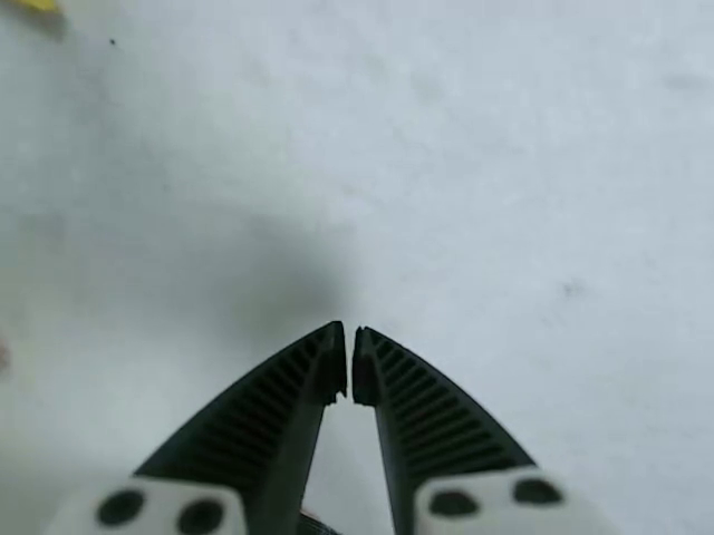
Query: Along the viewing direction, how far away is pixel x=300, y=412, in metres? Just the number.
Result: 0.099
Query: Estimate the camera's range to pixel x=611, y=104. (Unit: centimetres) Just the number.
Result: 11.2
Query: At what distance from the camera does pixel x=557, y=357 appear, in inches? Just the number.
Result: 5.6
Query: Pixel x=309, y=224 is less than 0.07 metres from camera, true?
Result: no
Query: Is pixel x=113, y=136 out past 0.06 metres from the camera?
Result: yes
